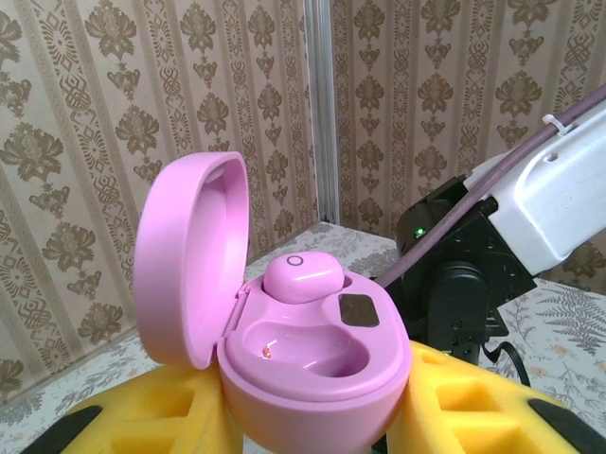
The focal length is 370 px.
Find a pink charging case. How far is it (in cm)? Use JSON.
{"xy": [308, 342], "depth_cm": 7.9}
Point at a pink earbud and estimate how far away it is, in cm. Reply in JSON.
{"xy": [299, 278], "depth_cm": 8.9}
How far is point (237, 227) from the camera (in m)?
0.104
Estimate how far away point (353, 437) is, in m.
0.062
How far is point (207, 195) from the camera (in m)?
0.088
